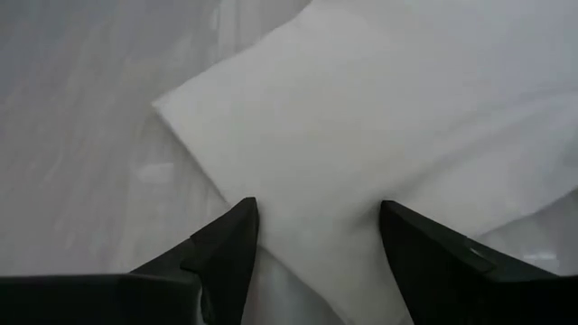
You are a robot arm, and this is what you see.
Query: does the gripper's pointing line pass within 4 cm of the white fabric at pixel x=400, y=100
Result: nope
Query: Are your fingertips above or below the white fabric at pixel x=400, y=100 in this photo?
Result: below
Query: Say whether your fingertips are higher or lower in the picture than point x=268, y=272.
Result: higher
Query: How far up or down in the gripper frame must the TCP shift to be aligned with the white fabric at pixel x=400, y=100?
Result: 3.9 cm up
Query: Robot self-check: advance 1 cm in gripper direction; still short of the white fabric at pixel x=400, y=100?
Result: yep
